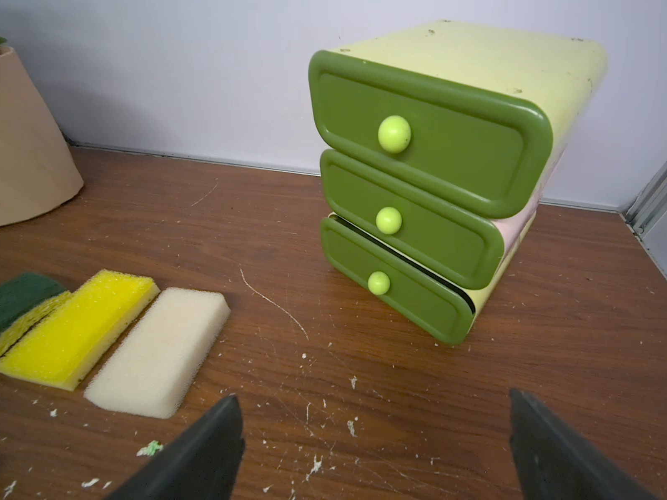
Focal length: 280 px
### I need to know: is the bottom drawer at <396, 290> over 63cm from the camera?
no

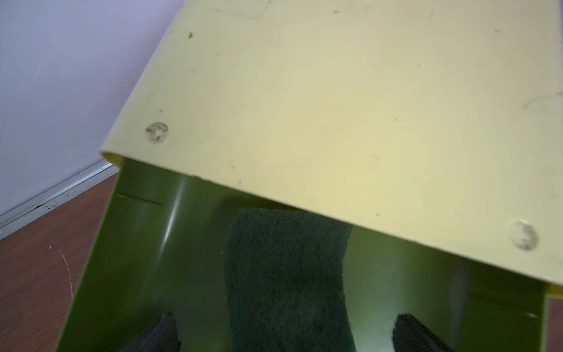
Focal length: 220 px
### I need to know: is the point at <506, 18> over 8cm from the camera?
yes

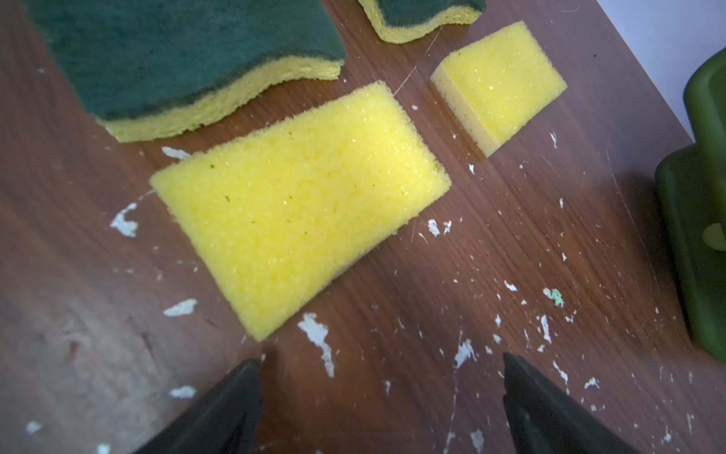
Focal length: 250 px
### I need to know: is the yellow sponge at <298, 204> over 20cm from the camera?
no

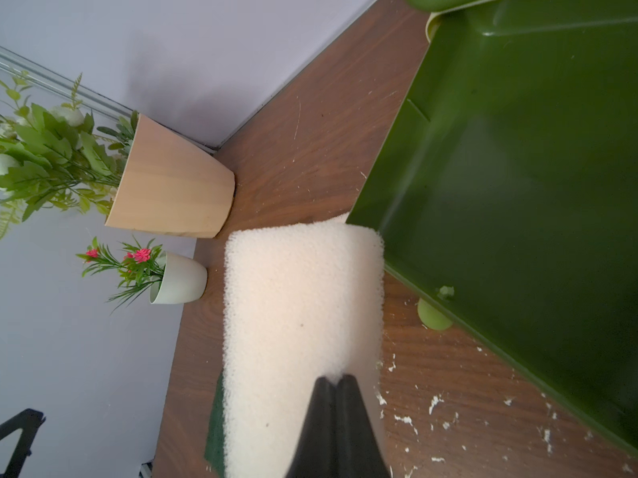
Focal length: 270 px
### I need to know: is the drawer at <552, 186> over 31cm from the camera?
no

